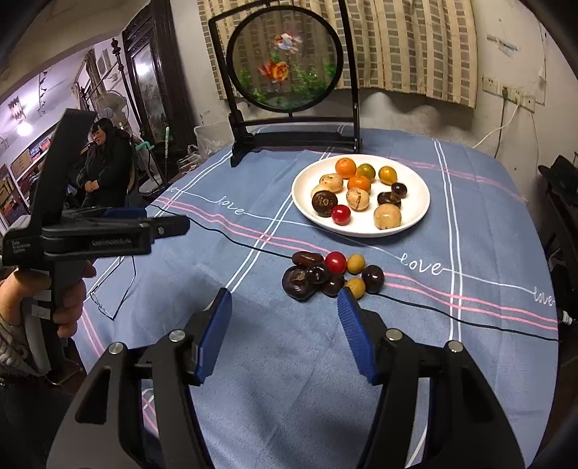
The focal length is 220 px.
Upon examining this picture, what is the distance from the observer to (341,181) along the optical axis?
40.3 cm

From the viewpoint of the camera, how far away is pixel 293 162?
1.775ft

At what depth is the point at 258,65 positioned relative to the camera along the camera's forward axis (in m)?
0.436

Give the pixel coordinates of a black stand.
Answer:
(289,137)

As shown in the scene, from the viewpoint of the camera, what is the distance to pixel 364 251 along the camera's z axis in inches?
12.39

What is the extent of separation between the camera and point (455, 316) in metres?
0.204

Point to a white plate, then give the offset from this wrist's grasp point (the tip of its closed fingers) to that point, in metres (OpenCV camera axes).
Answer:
[419,191], offset (0.246, -0.118, 0.224)

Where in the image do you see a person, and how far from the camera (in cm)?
(105, 159), 125.9 cm

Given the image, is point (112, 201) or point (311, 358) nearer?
point (311, 358)

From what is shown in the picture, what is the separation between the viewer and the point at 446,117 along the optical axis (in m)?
0.759

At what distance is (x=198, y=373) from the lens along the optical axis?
0.206ft

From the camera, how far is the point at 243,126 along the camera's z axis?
586mm

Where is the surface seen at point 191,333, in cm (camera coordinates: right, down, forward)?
(-3.9, 4.0, 8.0)

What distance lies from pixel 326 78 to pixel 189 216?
445 mm

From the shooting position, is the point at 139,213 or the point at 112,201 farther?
the point at 112,201

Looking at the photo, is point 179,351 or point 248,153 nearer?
point 179,351

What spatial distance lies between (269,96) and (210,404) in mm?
638

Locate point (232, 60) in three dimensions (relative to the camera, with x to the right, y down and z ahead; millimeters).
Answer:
(-142, -467, 440)

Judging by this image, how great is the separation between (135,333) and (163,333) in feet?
0.194

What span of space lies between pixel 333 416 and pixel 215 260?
11.24 inches
